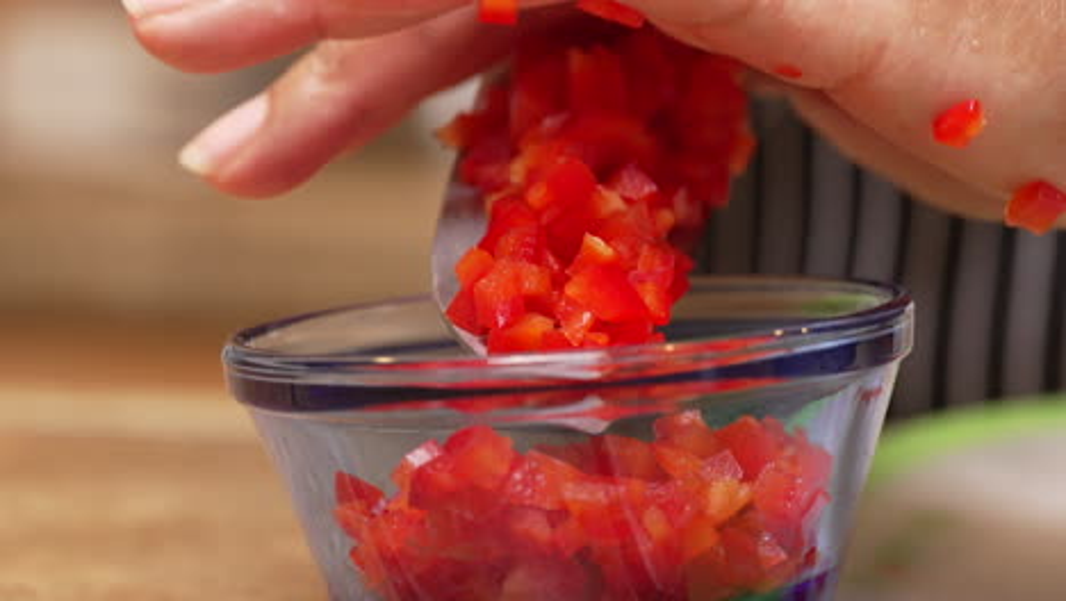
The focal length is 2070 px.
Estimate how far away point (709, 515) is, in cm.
32.4
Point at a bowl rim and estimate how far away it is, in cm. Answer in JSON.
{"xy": [586, 365], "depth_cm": 30.8}
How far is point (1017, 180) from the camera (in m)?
0.373
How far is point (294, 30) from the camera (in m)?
0.356
